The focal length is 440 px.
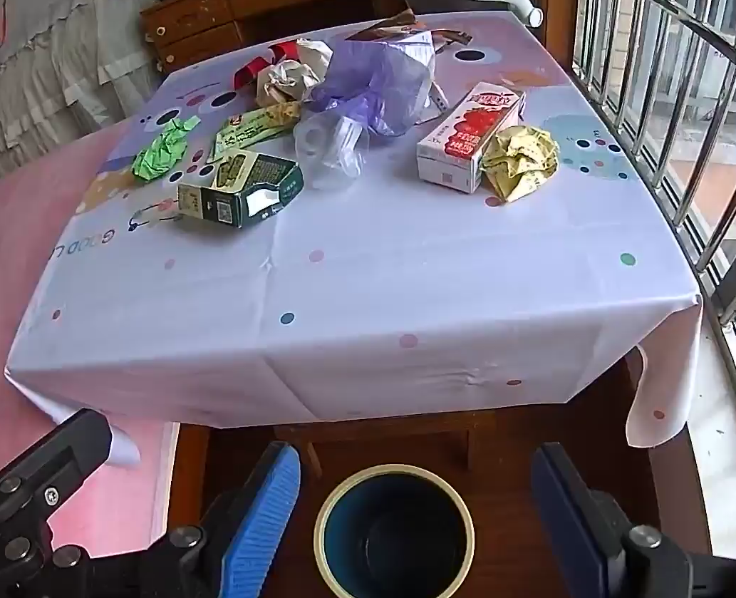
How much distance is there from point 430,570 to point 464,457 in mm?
258

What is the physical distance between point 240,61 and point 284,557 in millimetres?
990

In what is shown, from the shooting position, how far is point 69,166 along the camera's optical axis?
36.51 inches

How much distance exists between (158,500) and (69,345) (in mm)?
425

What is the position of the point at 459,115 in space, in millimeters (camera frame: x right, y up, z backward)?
(81, 171, -375)

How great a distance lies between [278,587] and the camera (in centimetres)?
77.5

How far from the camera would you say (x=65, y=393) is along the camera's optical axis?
0.378 metres

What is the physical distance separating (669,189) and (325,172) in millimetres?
781

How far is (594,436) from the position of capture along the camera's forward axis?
2.751 ft

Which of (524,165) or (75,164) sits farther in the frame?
(75,164)

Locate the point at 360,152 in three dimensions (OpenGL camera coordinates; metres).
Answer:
(-0.009, 0.149, -0.429)

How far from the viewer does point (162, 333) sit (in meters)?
0.337

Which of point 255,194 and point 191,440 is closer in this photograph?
point 255,194

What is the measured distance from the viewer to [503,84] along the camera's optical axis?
476mm

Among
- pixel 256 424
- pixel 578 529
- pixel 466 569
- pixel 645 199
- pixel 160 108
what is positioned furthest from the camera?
pixel 160 108

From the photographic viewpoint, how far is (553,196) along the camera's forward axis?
34.7 centimetres

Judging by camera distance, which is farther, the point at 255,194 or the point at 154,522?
the point at 154,522

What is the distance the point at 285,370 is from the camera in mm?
333

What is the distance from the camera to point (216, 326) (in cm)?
33.0

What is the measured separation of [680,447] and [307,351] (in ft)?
2.014

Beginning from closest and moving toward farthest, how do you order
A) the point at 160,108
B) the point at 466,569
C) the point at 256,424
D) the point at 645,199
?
1. the point at 645,199
2. the point at 256,424
3. the point at 466,569
4. the point at 160,108

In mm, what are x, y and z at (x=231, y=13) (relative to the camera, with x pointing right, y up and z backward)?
(-561, 1118, -1403)

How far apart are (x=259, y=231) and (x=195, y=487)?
737 millimetres
